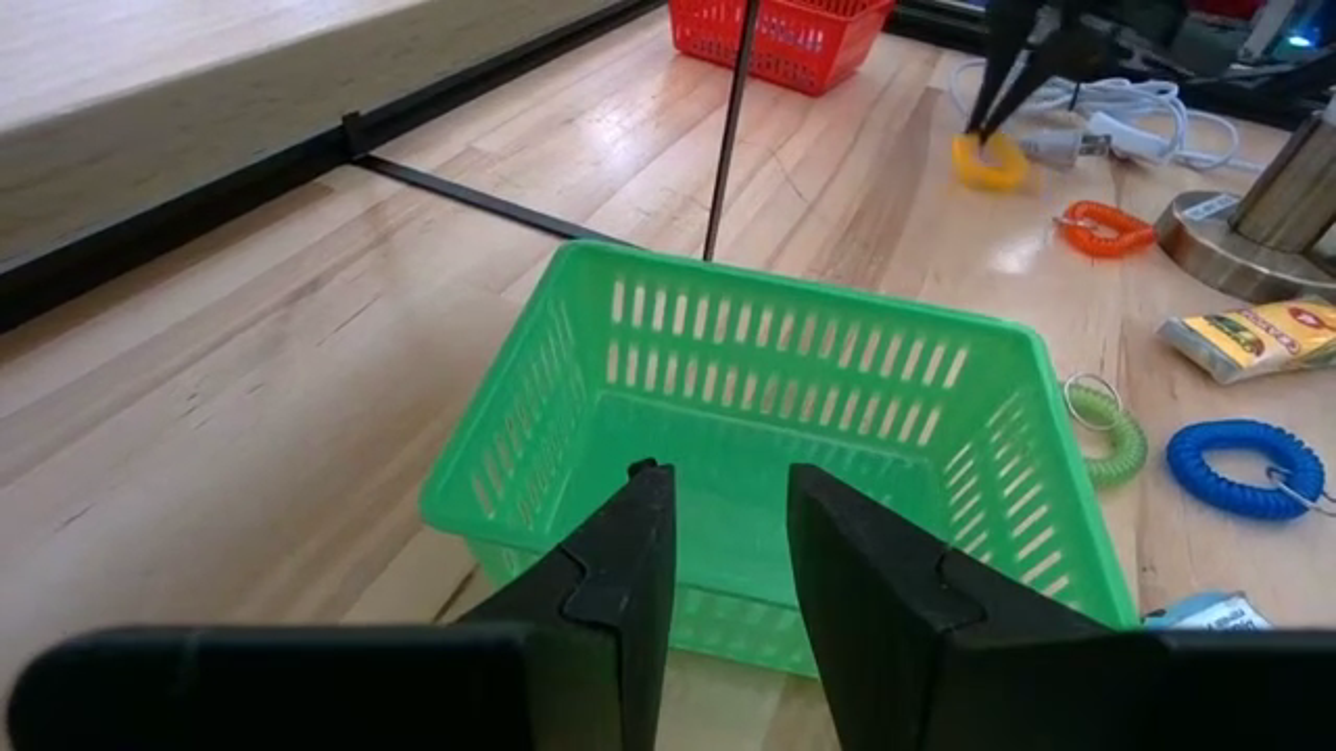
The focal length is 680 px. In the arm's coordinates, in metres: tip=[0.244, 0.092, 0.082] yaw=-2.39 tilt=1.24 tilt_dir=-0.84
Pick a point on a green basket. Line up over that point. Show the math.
Green basket: pixel (773, 437)
Where the gripper would land: (688, 747)
Offset right in the image ≈ 0.032 m
Offset up in the image ≈ 0.106 m
Image right, in the arm's axes = (cos(yaw), sin(yaw)) = (cos(-2.39), sin(-2.39)) = (-0.731, -0.683)
Image up, in the arm's axes = (-sin(yaw), cos(yaw)) = (0.683, -0.731)
Move = offset right × image right + offset up × image up = 0.032 × (-0.731, -0.683) + 0.106 × (0.683, -0.731) = (0.049, -0.099) m
New position = tip + move = (0.244, 0.092) + (0.049, -0.099) = (0.293, -0.007) m
Length of the move = √(0.049² + (-0.099)²) = 0.110 m
Lined up before the move (within 0.02 m)? 0.110 ≥ 0.02, so no
